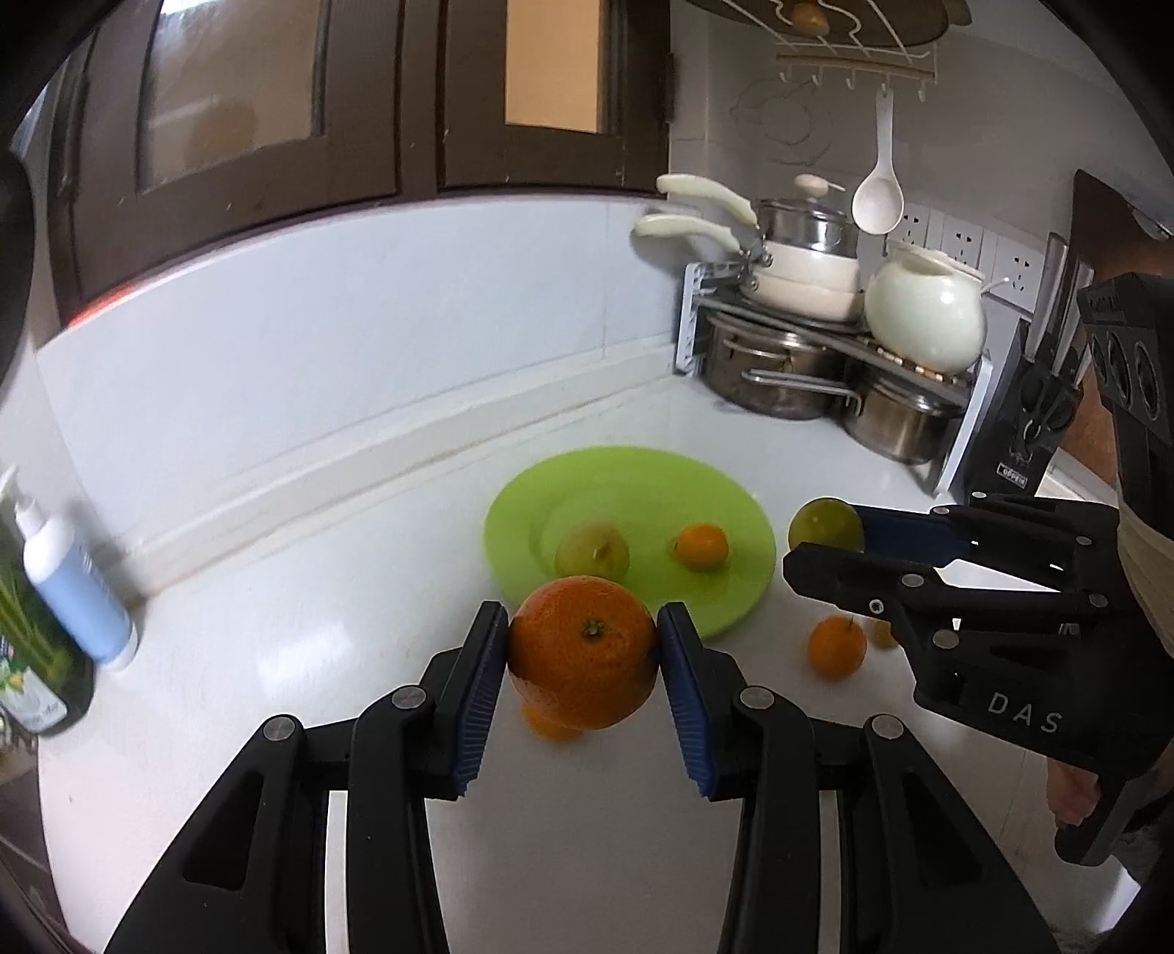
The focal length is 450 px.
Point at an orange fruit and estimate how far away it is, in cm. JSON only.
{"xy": [580, 654], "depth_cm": 10.1}
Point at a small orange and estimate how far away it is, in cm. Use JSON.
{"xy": [703, 548], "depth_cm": 30.4}
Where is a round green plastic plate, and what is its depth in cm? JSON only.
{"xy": [646, 492], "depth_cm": 39.3}
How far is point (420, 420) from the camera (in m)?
0.413
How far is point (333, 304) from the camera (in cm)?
30.8
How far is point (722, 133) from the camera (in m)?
0.453
